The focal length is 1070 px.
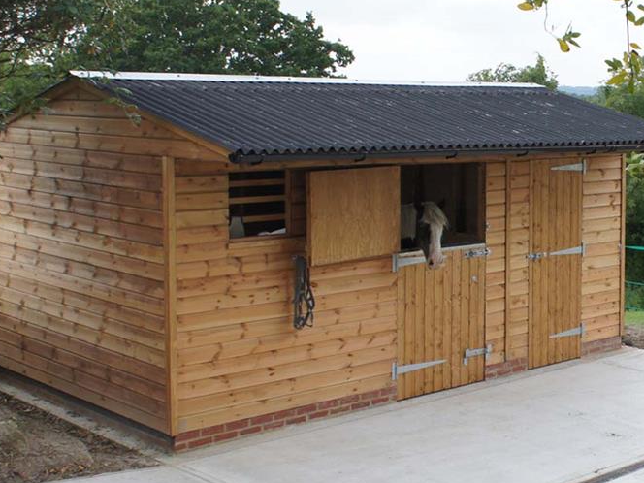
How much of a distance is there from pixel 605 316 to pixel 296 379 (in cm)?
398

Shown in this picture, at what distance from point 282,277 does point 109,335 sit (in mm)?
1420

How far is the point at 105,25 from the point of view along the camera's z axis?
8.08 m

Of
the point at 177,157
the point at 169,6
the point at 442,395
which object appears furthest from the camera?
the point at 169,6

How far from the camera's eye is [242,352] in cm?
803

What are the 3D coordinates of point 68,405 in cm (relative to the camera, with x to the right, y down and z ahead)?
(-210, 136, 887)

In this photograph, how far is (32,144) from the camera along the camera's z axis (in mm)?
9204

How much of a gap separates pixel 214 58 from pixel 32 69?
19159 mm

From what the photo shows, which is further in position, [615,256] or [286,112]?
[615,256]

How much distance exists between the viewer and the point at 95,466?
7284 mm

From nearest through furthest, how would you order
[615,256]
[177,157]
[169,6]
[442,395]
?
1. [177,157]
2. [442,395]
3. [615,256]
4. [169,6]

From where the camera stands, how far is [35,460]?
7.22 metres

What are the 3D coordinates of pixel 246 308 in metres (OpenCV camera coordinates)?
(-0.57, 0.51, 8.04)

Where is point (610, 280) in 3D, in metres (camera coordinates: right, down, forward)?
(2.96, 0.40, 10.87)

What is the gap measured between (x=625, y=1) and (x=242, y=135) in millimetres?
3335

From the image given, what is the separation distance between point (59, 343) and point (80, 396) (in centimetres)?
51

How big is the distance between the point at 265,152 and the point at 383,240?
74.8 inches

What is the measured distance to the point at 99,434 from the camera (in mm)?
8146

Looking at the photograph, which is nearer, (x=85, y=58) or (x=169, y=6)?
(x=85, y=58)

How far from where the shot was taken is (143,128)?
25.5ft

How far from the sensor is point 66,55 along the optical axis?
8.37 m

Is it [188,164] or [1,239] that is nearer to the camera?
[188,164]

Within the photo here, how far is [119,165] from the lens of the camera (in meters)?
8.05
